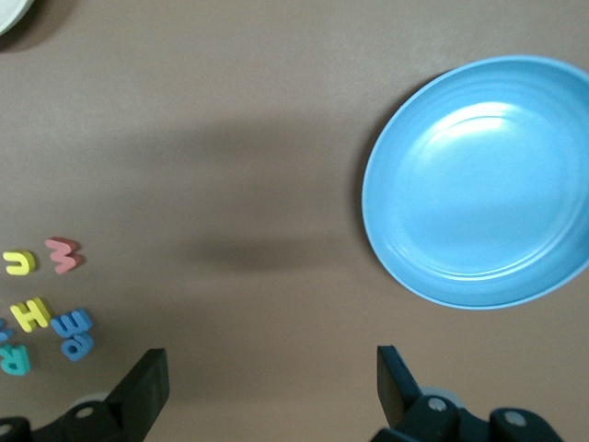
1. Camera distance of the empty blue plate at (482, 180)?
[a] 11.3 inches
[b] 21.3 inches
a
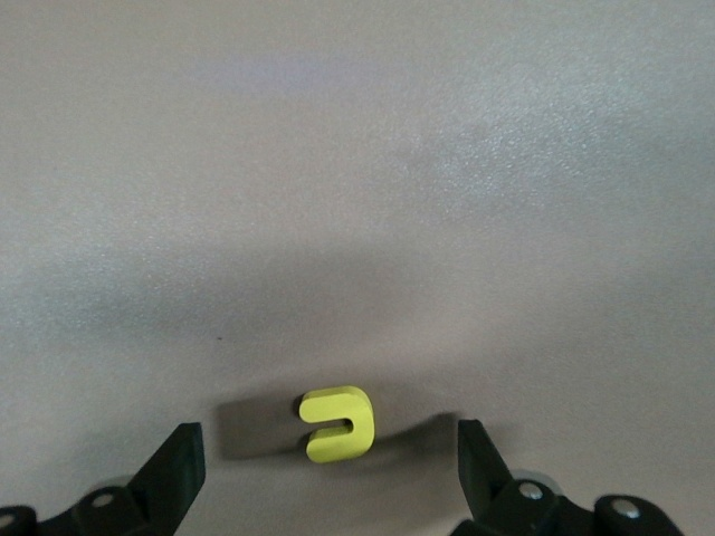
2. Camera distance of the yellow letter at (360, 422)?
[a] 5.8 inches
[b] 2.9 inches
a
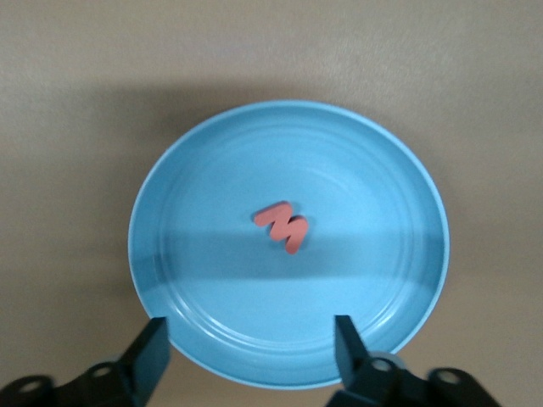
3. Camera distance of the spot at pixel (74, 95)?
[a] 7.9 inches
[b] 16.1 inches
a
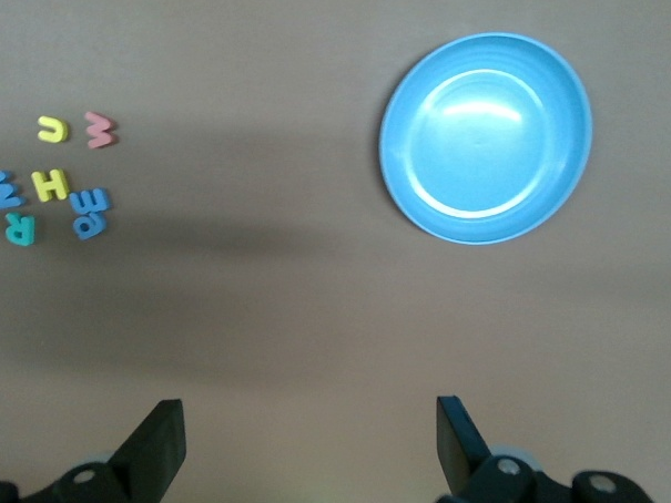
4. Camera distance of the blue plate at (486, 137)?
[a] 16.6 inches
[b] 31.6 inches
a
